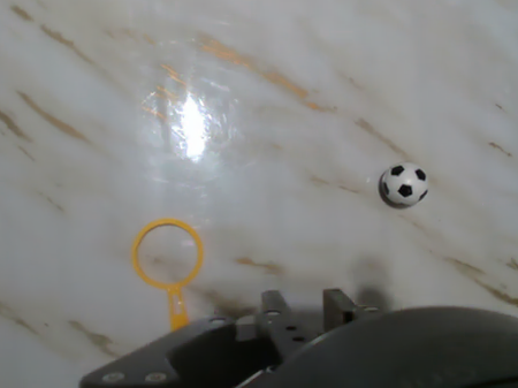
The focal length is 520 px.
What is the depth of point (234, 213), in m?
0.441
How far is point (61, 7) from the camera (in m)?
0.442
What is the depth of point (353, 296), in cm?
44.1
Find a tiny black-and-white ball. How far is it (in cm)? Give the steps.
Location: (403, 185)
Edges: (404, 162), (404, 205)
Size in the image = 205 - 162 = 43 px
Physical size ~ 3.4 cm
Depth = focal length * physical size / size in the image = 520 * 3.4 / 43 = 41.1 cm
